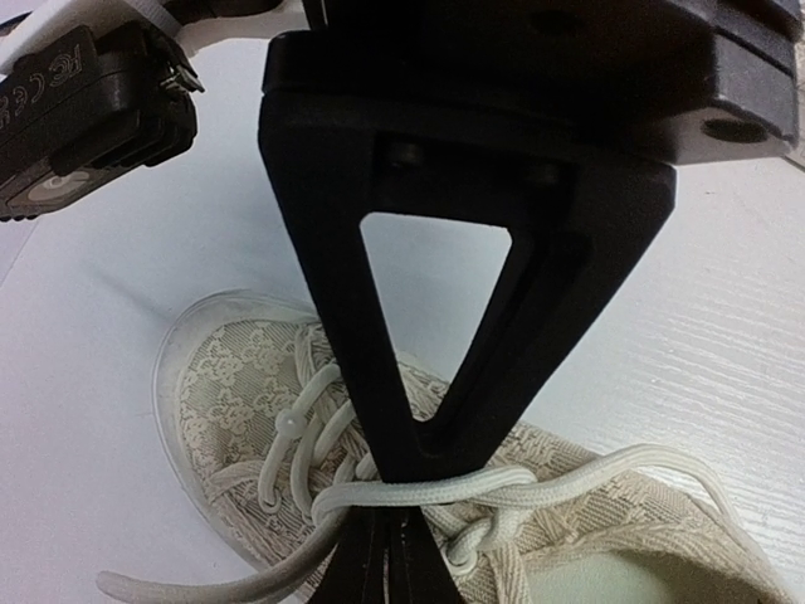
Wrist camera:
Are you pointing at the shoe at (227, 378) closely enough that the miss is under 1 in? True or false?
False.
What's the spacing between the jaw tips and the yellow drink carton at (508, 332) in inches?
The camera can't see the yellow drink carton from here.
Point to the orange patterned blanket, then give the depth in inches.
I can't spot any orange patterned blanket.
